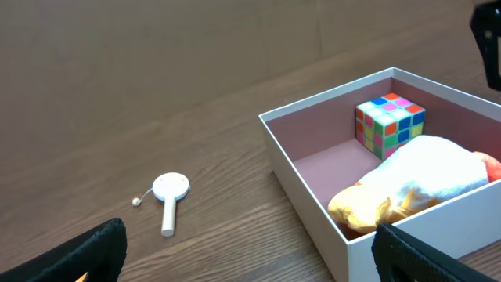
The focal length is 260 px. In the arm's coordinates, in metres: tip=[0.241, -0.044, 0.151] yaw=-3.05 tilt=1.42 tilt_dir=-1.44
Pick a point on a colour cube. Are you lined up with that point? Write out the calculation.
Colour cube: pixel (388, 117)
Spot straight below the gripper: below the image
Error right in the image ≈ 0.145 m
Error up in the image ≈ 0.207 m
Image right, in the arm's axes = (cos(yaw), sin(yaw)) = (cos(-3.05), sin(-3.05)) = (-0.996, -0.091)
Image up, in the arm's axes = (-sin(yaw), cos(yaw)) = (0.091, -0.996)
Move = error right × image right + error up × image up = 0.145 × (-0.996, -0.091) + 0.207 × (0.091, -0.996) = (-0.126, -0.219) m
Goal = tip + move = (0.241, -0.044) + (-0.126, -0.219) = (0.115, -0.263) m
Distance to move = √((-0.126)² + (-0.219)²) = 0.253 m
Lined up (within 0.02 m)? 0.253 ≥ 0.02, so no
